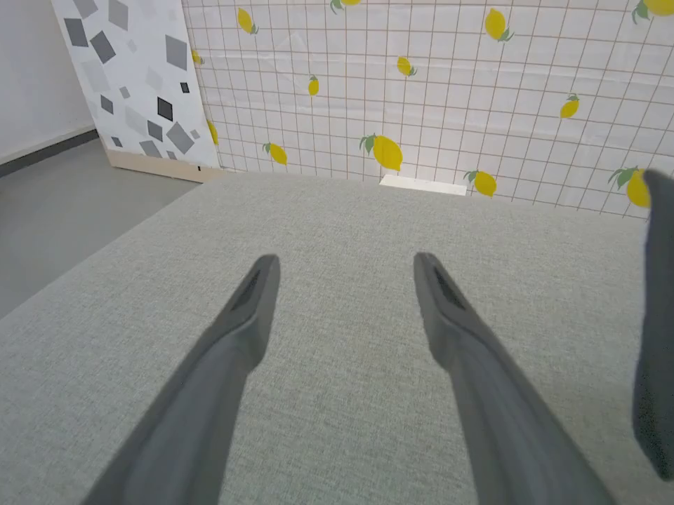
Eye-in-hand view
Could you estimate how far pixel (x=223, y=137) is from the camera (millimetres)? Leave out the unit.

1096

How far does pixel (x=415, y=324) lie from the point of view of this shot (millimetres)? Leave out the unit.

238

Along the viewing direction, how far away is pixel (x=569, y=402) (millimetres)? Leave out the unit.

190

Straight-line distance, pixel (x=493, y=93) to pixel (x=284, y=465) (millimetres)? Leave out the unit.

835

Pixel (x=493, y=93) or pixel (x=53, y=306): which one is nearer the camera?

pixel (x=53, y=306)

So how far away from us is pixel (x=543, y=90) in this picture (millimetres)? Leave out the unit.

721

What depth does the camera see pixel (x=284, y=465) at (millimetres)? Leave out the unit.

177

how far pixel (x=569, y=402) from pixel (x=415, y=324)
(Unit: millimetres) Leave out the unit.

95

